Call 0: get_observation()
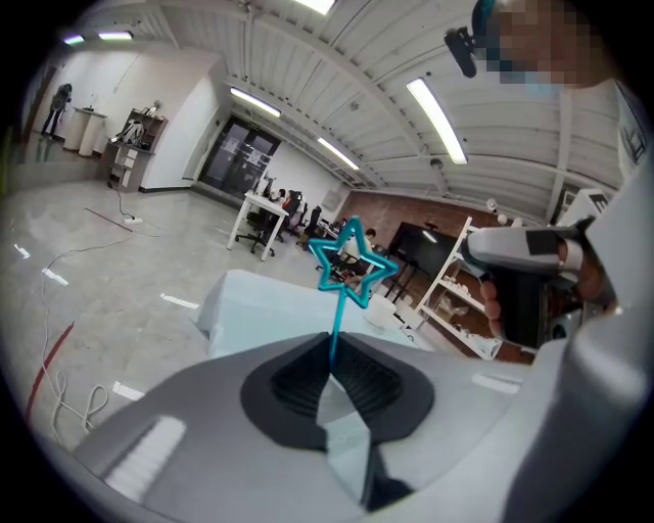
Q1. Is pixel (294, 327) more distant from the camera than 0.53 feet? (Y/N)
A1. Y

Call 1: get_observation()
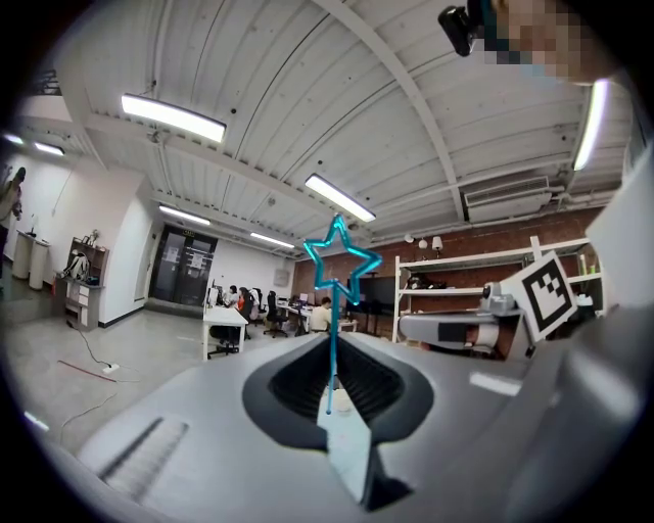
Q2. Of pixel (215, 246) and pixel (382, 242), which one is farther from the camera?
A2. pixel (215, 246)

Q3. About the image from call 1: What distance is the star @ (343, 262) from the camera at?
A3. 13.9 feet

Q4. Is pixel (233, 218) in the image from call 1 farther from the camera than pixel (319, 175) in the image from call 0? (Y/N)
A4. N

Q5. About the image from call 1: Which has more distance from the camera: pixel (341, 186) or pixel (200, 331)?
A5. pixel (200, 331)

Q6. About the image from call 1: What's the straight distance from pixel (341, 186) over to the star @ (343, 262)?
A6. 7.8 feet

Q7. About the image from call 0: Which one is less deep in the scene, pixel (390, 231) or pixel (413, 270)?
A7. pixel (413, 270)

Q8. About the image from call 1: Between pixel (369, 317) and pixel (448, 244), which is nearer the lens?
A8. pixel (448, 244)

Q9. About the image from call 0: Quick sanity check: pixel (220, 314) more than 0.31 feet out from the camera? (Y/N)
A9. Y

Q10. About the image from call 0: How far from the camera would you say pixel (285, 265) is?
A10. 7.8 feet

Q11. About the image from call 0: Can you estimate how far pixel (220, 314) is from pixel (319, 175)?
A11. 17.8 feet

